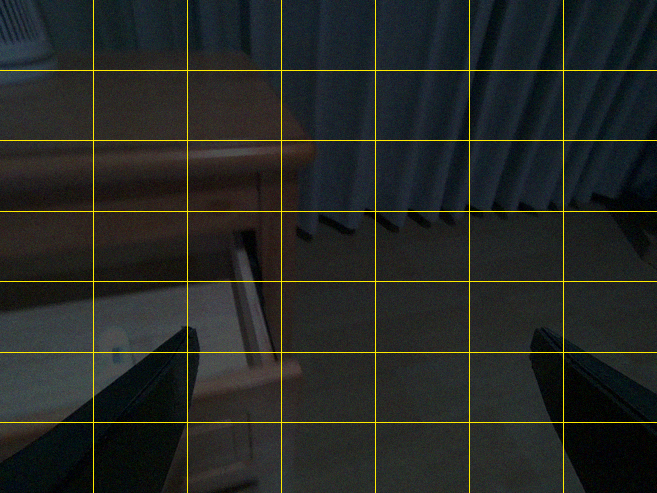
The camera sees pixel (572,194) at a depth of 132 cm.
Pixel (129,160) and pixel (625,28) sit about 122 cm from each other.
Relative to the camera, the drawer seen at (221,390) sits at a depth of 27 cm.
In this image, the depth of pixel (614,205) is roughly 140 cm.
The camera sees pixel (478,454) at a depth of 67 cm.
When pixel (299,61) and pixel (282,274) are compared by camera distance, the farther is pixel (299,61).
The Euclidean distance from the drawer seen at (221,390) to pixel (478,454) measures 57 cm.
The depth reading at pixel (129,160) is 32 cm.
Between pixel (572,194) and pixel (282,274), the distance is 123 cm.
